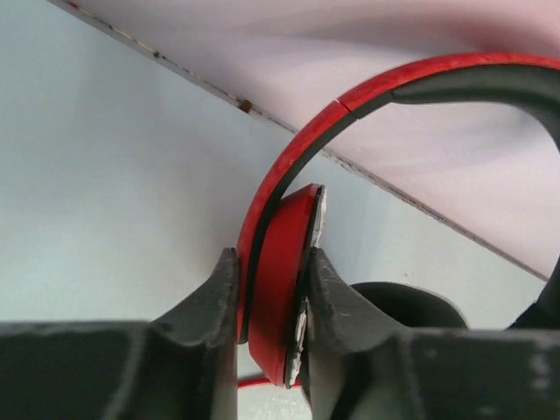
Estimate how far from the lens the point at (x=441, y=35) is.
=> 13.5 cm.
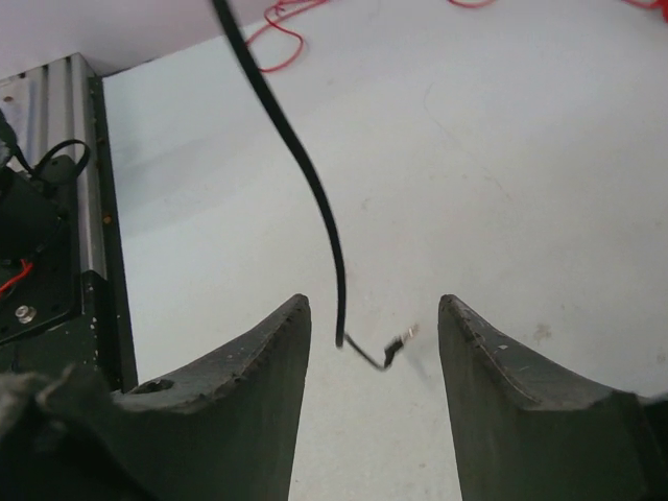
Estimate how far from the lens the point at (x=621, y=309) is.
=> 28.0 cm.
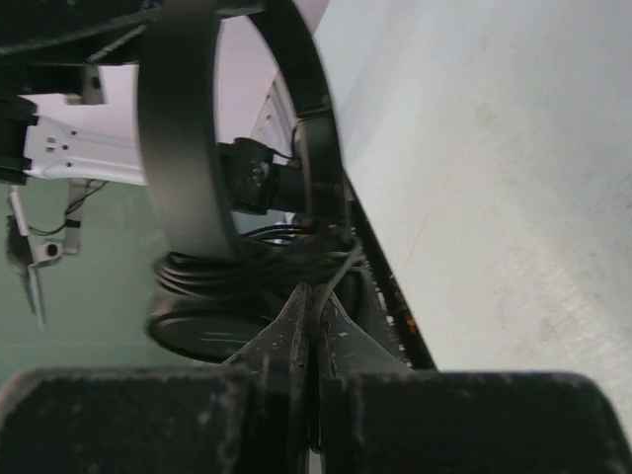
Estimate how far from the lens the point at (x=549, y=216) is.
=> 29.3 cm.
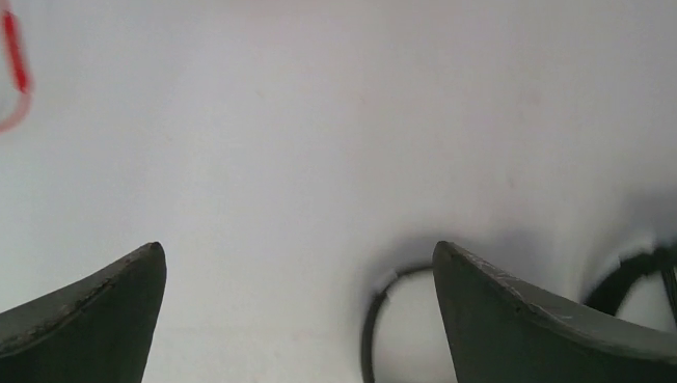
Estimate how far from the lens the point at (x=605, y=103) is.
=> 39.5 cm.
